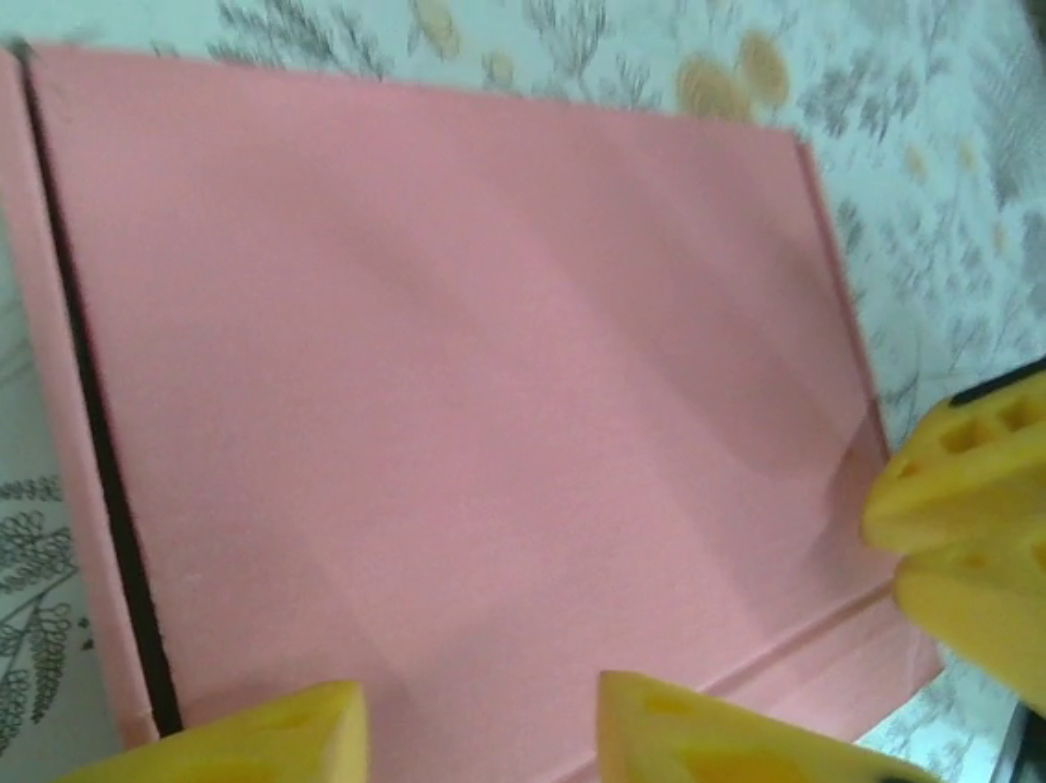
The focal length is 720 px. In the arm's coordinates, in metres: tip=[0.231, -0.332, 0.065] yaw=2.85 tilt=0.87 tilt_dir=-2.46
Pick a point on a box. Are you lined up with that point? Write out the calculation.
Box: at (458, 389)
Going straight down, the gripper lands at: (379, 692)
Gap right in the picture ≈ 0.014 m
Gap up in the picture ≈ 0.053 m
Picture right, in the arm's axes = (cos(yaw), sin(yaw)) = (cos(2.85), sin(2.85)) = (-0.958, 0.287)
Picture up, in the arm's axes = (-sin(yaw), cos(yaw)) = (-0.287, -0.958)
Move = gap right × picture right + gap up × picture up = 0.014 × (-0.958, 0.287) + 0.053 × (-0.287, -0.958) = (-0.029, -0.047) m
Target = tip + move = (0.231, -0.332) + (-0.029, -0.047) = (0.202, -0.379) m
Distance to move = √((-0.029)² + (-0.047)²) = 0.055 m
Lined up (within 0.02 m)? 0.055 ≥ 0.02, so no
